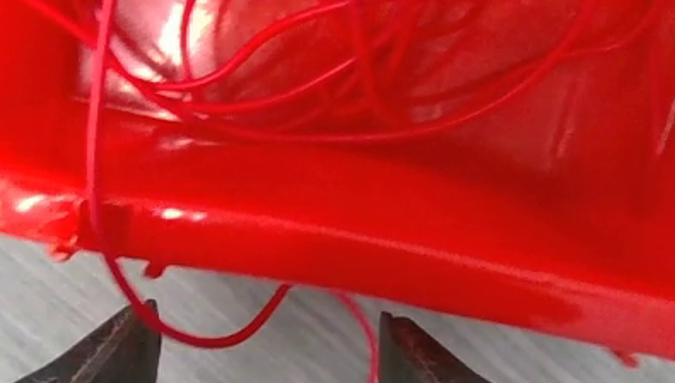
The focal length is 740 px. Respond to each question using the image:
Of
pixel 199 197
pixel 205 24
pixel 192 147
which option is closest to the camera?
pixel 199 197

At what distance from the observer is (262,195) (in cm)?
11.4

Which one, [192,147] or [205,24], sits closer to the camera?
[192,147]

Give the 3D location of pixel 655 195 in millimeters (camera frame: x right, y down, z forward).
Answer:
(75, 1, 183)

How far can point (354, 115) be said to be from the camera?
177 millimetres

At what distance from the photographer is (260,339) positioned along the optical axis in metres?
0.19

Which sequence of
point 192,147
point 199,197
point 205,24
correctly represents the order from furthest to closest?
point 205,24 > point 192,147 > point 199,197

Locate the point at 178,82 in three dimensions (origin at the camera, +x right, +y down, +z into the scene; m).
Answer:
(-0.037, -0.025, 0.171)

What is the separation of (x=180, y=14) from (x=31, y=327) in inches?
3.46

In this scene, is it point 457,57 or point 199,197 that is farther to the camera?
point 457,57

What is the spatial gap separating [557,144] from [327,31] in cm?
6.2

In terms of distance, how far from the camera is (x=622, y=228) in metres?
0.18

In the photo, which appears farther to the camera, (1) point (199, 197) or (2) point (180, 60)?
(2) point (180, 60)

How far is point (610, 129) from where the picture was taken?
18.3cm

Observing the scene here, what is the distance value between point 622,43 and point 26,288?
0.16 meters

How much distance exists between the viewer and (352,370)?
0.630ft

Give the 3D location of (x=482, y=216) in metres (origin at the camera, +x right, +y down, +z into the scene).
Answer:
(0.027, 0.005, 0.140)

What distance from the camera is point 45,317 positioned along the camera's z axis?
0.18 m

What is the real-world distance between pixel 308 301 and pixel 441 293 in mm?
85

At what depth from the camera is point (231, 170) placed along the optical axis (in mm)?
132

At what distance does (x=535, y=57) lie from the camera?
0.588 ft

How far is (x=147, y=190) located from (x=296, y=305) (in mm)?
88

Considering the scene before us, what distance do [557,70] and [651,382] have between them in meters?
0.09
